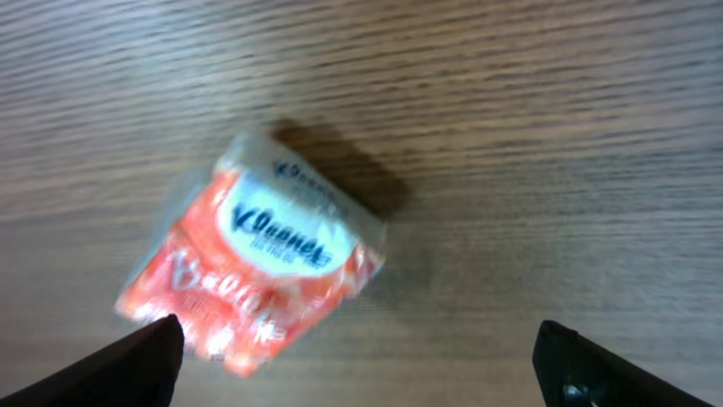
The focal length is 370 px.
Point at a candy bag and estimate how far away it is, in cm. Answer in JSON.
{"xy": [267, 243], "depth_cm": 9.9}
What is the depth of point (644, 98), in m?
0.10
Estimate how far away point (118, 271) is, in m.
0.15
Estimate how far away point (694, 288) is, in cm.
12.2
